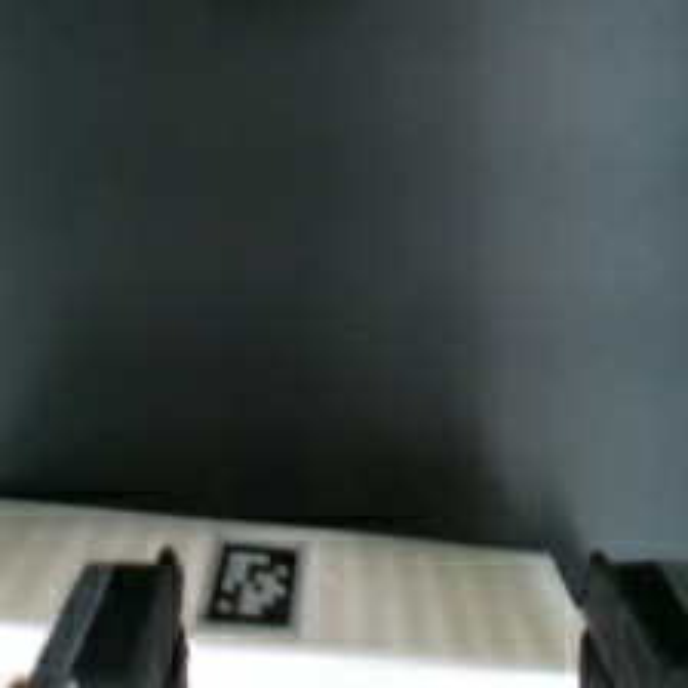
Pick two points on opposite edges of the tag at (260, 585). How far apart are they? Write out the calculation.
Physical size ≈ 1.9 cm
Edge pixels: (216, 580), (293, 589)
Size in pixels = √((293 − 216)² + (589 − 580)²) = 78 px
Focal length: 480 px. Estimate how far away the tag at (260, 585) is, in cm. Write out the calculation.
Depth = focal length × physical size ÷ size in pixels = 480 × 1.9 ÷ 78 = 11.7 cm
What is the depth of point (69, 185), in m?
0.123
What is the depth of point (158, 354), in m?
0.130
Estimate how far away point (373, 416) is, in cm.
13.3
